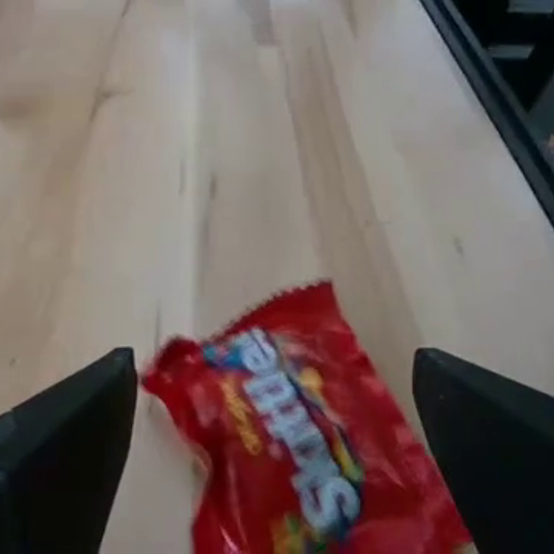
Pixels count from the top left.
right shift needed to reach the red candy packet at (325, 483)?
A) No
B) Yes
B) Yes
